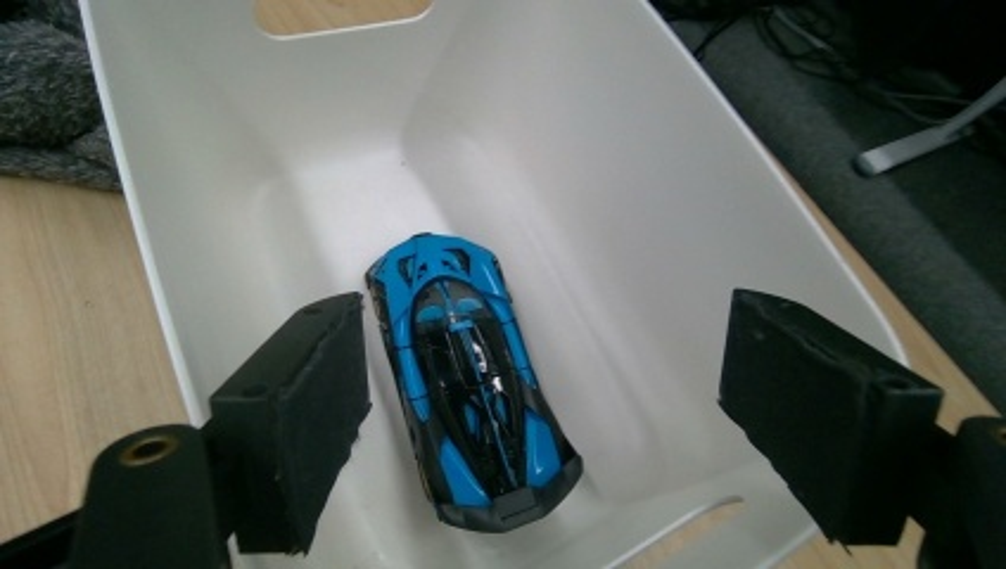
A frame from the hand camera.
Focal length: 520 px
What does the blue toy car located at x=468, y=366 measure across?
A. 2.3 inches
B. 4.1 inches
A. 2.3 inches
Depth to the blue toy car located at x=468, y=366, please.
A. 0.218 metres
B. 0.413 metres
A. 0.218 metres
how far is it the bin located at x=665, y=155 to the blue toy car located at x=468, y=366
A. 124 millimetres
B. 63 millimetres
A. 124 millimetres
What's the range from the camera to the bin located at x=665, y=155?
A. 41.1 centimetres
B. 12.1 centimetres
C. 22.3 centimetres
C. 22.3 centimetres
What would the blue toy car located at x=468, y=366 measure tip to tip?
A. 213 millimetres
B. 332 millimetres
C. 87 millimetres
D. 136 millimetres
D. 136 millimetres
